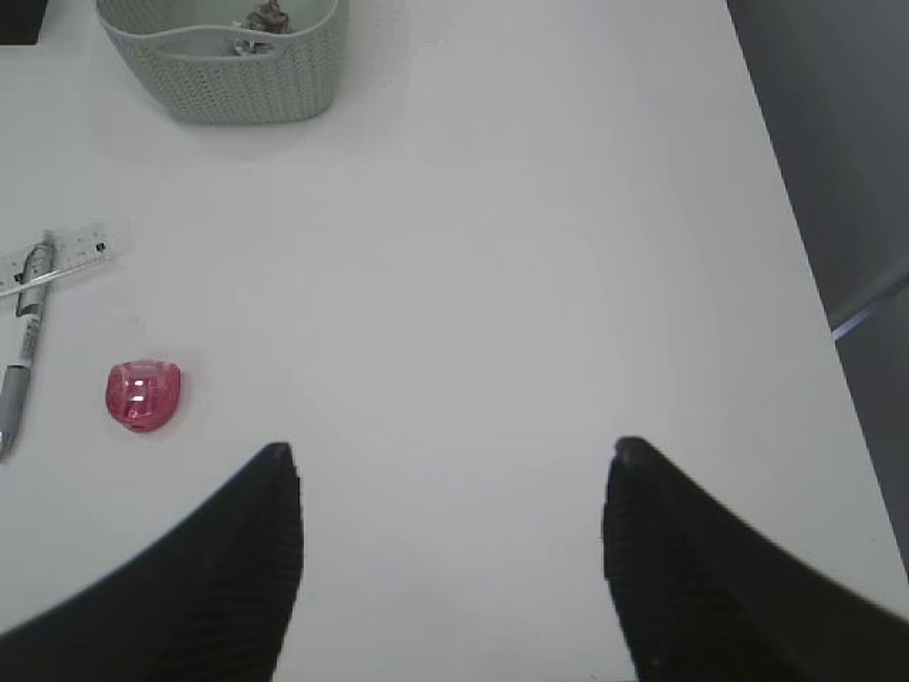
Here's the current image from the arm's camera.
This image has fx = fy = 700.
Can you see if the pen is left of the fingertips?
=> yes
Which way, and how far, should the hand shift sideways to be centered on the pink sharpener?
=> left 17.0cm
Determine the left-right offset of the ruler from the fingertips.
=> left 22.9cm
